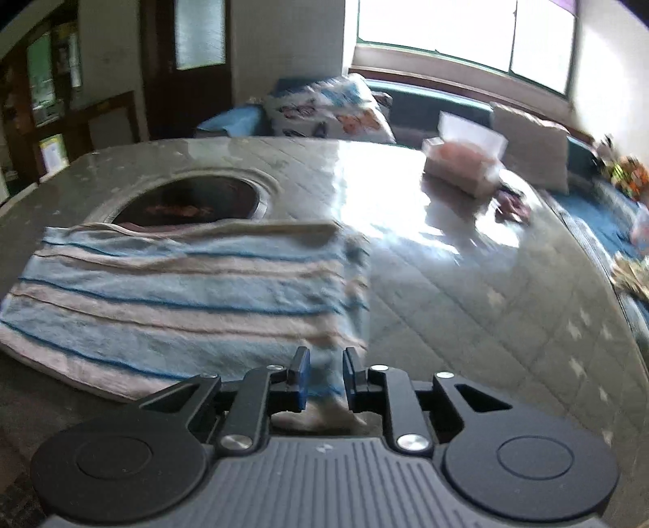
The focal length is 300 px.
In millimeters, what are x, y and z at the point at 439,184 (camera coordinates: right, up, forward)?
(187, 158, 451)

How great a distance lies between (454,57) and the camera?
1868mm

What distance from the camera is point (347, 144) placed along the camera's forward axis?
0.58m

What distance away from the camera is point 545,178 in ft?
4.69

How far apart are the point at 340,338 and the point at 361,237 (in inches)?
5.08

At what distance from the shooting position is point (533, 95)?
1.77 m

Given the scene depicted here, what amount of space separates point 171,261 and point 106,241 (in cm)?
12.0

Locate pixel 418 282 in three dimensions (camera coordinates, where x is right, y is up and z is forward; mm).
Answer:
(87, -2, 272)

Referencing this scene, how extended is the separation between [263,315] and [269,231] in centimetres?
10.8

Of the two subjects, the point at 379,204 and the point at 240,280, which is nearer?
the point at 240,280

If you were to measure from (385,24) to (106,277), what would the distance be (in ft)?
9.01

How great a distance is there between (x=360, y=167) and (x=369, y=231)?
7.99 inches

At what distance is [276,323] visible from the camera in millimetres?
218

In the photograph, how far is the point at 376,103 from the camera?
4.857 ft

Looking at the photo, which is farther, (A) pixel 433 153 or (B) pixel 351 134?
(B) pixel 351 134

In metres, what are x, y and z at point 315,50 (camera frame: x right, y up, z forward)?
(-0.059, 1.489, 1.543)

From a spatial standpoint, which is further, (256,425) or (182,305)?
(182,305)

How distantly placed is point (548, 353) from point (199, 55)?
2.81 meters

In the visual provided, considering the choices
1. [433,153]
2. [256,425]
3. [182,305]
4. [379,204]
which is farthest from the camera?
[433,153]

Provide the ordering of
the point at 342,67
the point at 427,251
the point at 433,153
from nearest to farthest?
the point at 427,251 → the point at 433,153 → the point at 342,67

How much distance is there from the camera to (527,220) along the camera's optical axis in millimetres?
386

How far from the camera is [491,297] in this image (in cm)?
26.0

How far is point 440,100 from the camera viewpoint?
149.9cm
